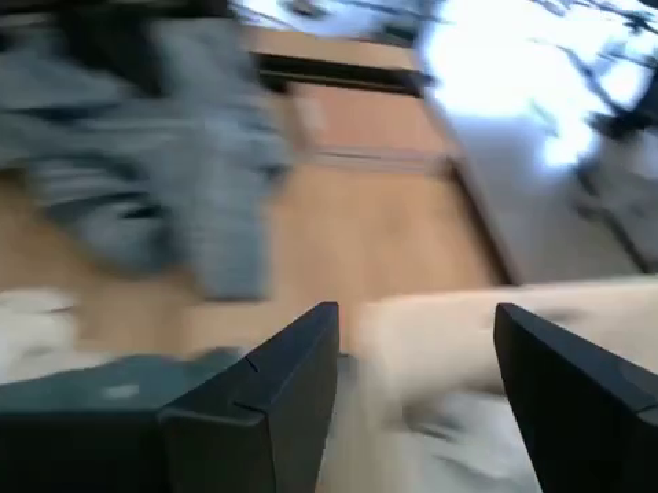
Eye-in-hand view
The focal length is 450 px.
The gripper is lined up with the garment seen at x=80, y=120 once it moves 11.0 inches left and 0.9 inches up.
Depth-wise, along the approach, the garment seen at x=80, y=120 lies in front of the fingers by 12.3 inches.
